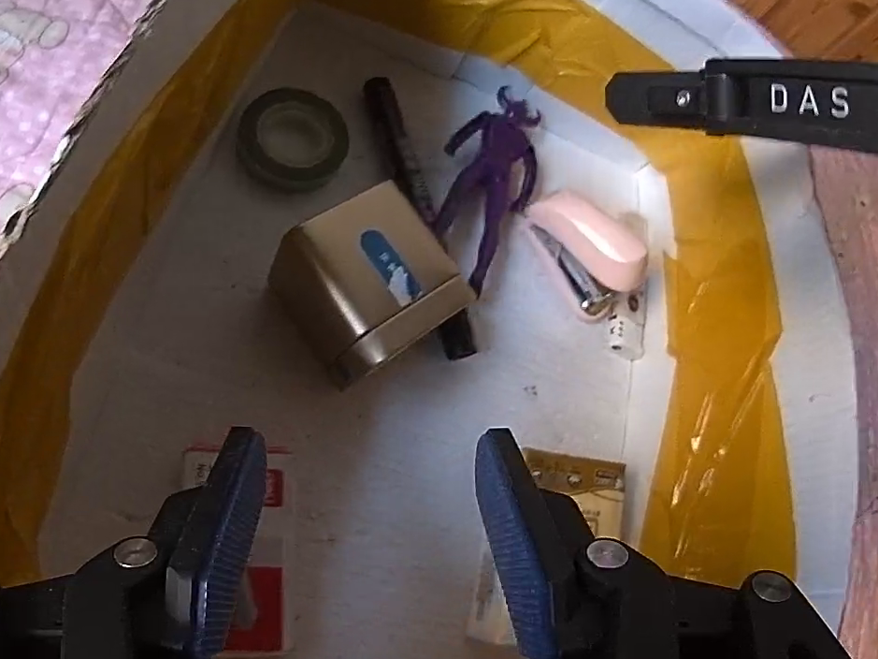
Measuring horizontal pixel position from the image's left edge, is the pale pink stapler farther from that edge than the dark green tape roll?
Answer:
Yes
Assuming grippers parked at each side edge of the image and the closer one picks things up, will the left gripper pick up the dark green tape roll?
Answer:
Yes
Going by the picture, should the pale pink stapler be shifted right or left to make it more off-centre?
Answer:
Right
